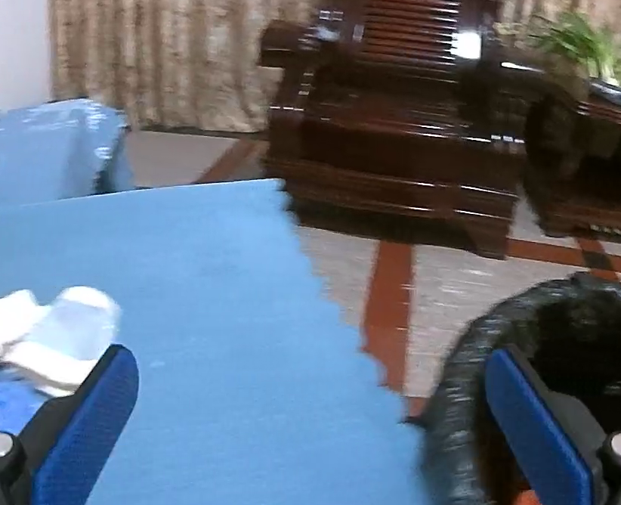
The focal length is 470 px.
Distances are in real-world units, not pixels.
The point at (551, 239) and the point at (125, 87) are 2.1m apart.
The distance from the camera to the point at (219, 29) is 2.0m.
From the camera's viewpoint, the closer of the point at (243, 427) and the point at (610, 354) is the point at (243, 427).
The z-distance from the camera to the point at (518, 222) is 1.6m.
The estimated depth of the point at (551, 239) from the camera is 1.5m.
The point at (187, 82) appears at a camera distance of 2.1m.
